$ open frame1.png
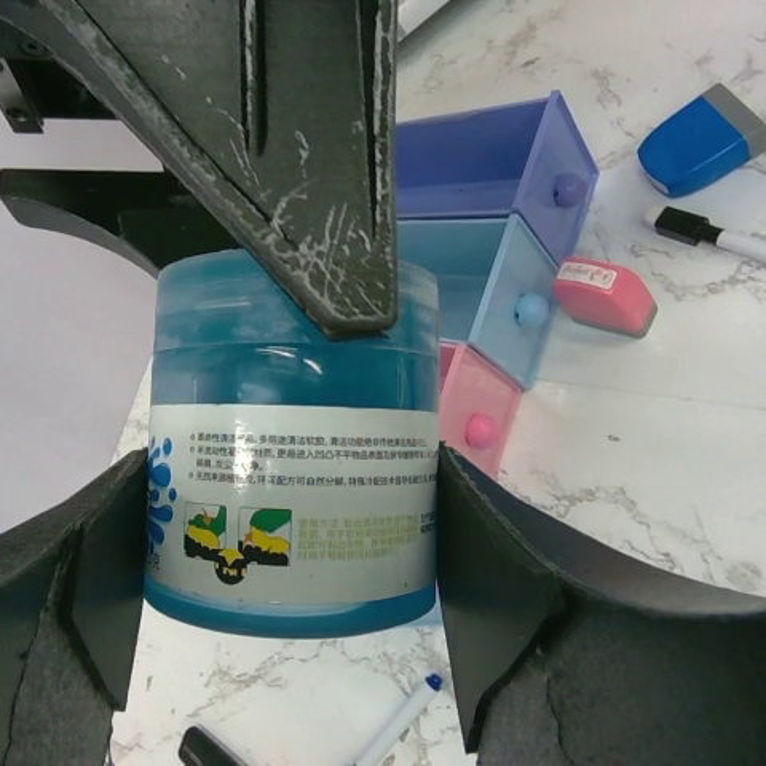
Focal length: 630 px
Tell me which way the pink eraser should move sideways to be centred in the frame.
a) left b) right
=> a)
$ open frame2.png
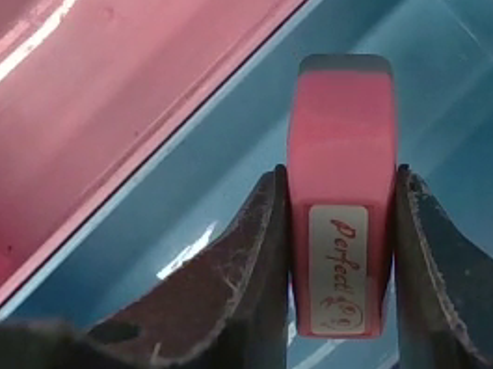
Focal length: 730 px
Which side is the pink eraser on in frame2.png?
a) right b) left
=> a)
